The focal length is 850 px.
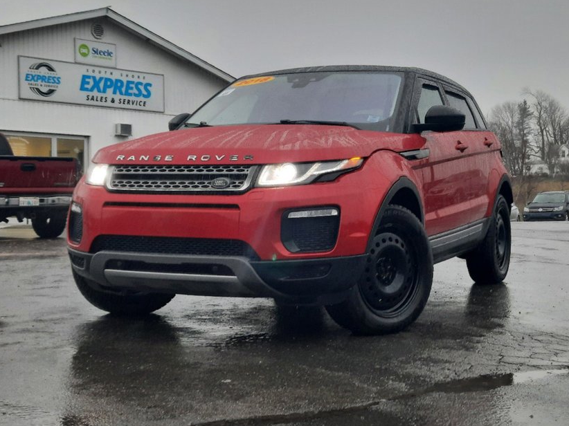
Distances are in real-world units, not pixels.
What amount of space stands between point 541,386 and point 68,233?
3.05 meters

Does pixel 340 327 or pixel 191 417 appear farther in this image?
pixel 340 327

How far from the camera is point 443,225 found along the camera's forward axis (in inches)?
248

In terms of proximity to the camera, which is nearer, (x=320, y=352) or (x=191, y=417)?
(x=191, y=417)

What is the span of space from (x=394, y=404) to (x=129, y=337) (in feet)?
6.88

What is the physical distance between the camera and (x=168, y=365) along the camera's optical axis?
14.7 ft

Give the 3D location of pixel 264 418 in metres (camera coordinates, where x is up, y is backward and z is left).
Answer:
(-0.84, -3.50, 0.08)

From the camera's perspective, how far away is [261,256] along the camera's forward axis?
4653 millimetres

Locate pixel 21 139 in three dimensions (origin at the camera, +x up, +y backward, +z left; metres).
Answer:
(1.89, -21.88, 6.75)

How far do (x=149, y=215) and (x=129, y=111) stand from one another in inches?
782

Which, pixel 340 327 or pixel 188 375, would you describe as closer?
pixel 188 375

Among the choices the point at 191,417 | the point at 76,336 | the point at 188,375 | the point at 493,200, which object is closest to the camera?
the point at 191,417

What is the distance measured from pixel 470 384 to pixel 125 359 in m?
1.82

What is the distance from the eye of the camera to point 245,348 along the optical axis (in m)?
4.92

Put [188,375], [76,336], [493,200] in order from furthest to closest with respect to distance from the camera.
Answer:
[493,200], [76,336], [188,375]

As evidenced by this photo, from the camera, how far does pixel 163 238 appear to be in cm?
486

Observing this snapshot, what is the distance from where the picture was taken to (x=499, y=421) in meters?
3.50

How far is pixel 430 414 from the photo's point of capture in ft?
11.7

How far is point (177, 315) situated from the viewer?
6.07m

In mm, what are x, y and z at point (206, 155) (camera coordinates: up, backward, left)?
(328, -4846, 442)

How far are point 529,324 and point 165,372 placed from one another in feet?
8.80

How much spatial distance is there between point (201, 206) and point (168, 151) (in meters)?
0.47

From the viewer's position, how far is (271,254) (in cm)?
466
